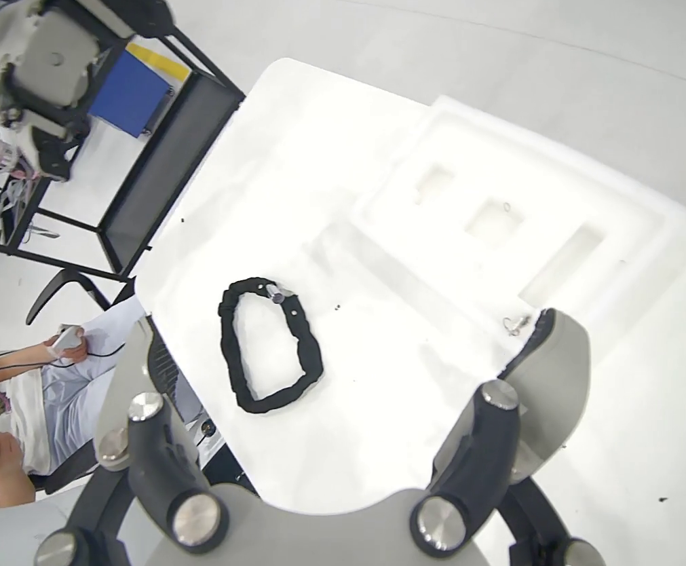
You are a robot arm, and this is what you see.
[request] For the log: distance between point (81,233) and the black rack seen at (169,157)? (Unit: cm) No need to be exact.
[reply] About 169 centimeters, straight-line.
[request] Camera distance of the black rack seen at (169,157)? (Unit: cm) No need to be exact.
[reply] The camera is 122 centimeters from the black rack seen at (169,157).
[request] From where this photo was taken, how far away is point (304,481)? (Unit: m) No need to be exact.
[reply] That's 0.43 meters.
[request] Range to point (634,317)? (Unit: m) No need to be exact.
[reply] Its depth is about 0.32 meters.
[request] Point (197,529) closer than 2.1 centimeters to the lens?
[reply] No
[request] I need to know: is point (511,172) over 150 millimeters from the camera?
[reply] Yes
